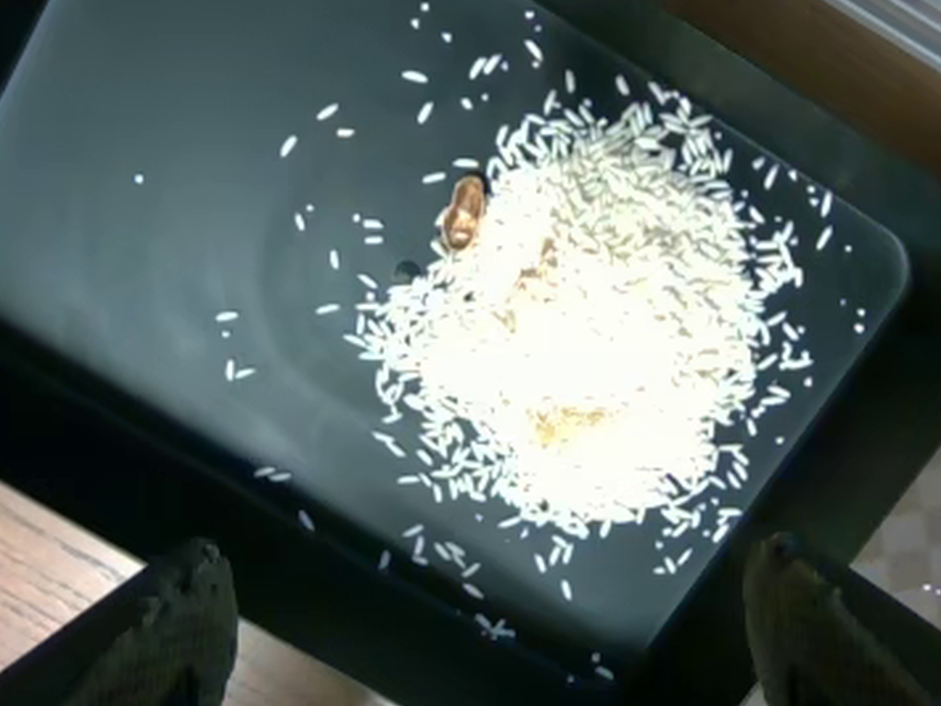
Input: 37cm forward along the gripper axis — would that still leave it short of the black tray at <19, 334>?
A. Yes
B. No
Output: B
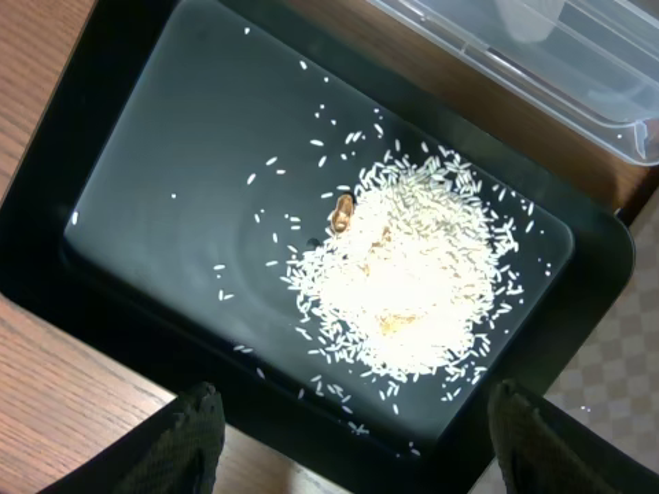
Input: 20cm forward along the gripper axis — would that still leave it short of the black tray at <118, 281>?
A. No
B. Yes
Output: A
